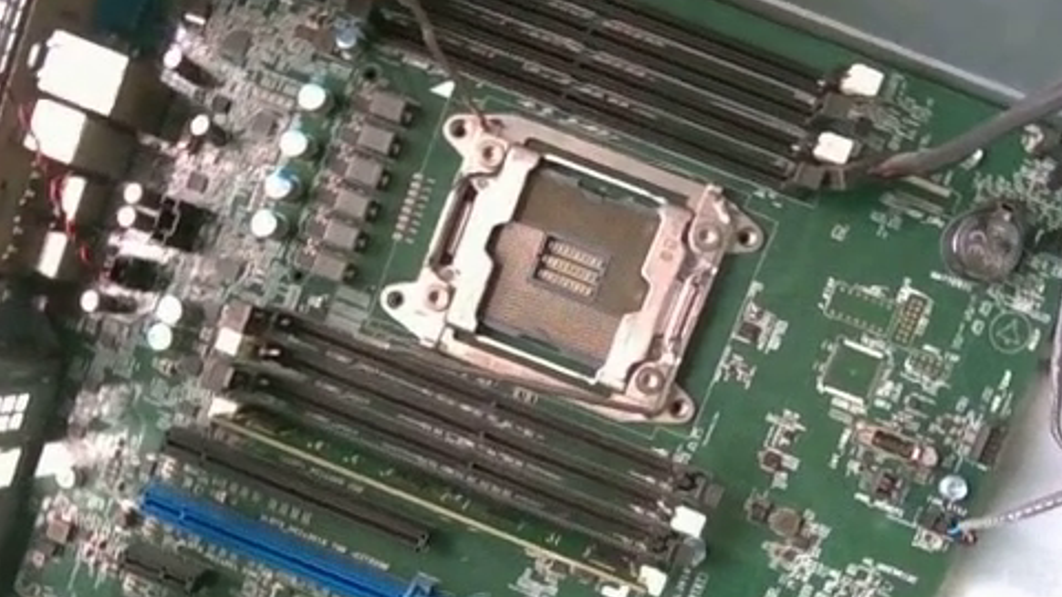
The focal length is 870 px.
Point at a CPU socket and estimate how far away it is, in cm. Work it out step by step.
Position in the image: (567, 279)
Opposite edges: (440, 222), (700, 316)
Span in pixels = sqrt((700 - 440)^2 + (316 - 222)^2) = 276 px
Physical span ≈ 8.5 cm
Depth = focal length * physical span / span in pixels = 870 * 8.5 / 276 = 26.8 cm
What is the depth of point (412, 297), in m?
0.274
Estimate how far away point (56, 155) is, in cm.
25.3
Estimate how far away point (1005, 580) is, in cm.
28.7
